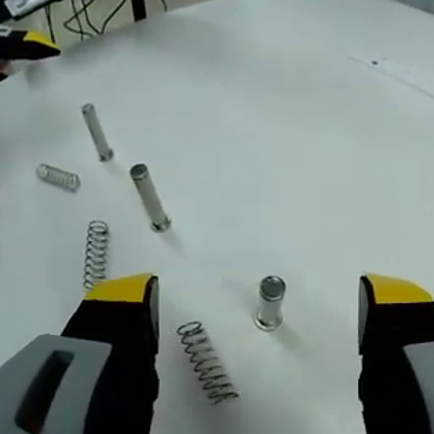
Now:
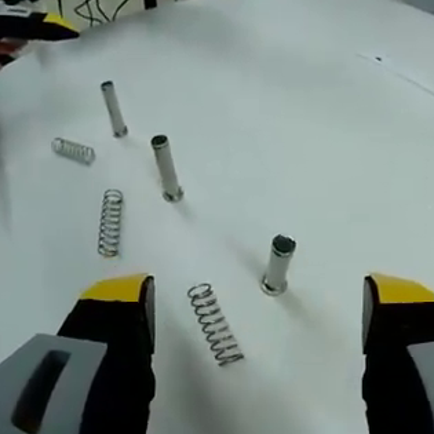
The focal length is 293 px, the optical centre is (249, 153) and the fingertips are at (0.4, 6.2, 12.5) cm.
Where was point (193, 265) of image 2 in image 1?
[183, 298]
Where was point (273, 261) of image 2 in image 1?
[263, 303]
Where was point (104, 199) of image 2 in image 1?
[88, 230]
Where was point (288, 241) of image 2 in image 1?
[277, 284]
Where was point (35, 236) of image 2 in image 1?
[22, 267]
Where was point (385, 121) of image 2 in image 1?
[383, 130]
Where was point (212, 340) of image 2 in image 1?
[205, 379]
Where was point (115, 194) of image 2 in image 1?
[100, 226]
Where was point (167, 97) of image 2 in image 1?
[154, 115]
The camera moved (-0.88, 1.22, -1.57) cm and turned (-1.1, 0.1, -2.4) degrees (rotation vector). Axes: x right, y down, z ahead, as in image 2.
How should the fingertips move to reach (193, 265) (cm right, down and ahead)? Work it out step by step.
In image 1: (183, 298)
Lens distortion: too large to triangulate
Depth by eye ≈ 18.2 cm
Right of the camera ≈ -3.7 cm
Down from the camera ≈ 7.4 cm
Offset = (right, down, depth) - fingertips = (-3.7, 7.4, 18.2) - (0.4, 6.2, 12.5) = (-4.1, 1.2, 5.7) cm
Between the fingers? no
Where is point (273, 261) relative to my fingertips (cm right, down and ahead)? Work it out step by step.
In image 1: (263, 303)
Lens distortion: too large to triangulate
Depth by eye ≈ 14.3 cm
Right of the camera ≈ 1.2 cm
Down from the camera ≈ 5.5 cm
Offset = (right, down, depth) - fingertips = (1.2, 5.5, 14.3) - (0.4, 6.2, 12.5) = (0.8, -0.7, 1.8) cm
Between the fingers? no
